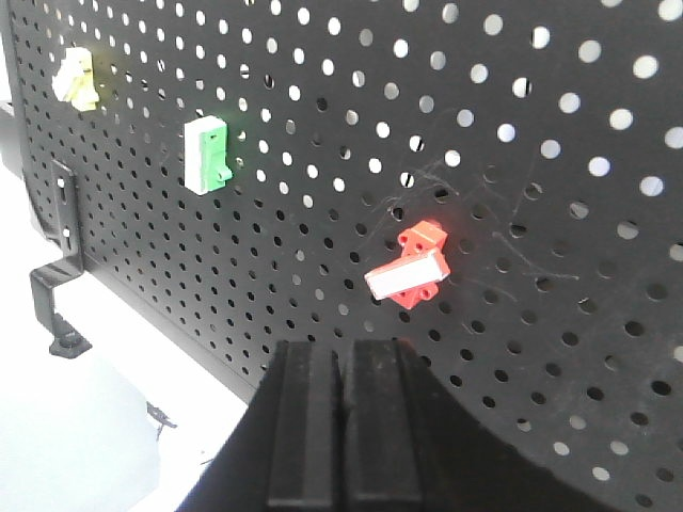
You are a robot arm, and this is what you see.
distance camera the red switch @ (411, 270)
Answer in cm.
21.5 cm
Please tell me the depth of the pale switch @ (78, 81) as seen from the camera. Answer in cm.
32.7 cm
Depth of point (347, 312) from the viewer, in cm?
26.7 cm
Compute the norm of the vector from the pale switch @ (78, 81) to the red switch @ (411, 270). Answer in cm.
24.6 cm
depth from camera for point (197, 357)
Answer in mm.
375 mm
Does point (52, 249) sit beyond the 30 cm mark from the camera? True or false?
true
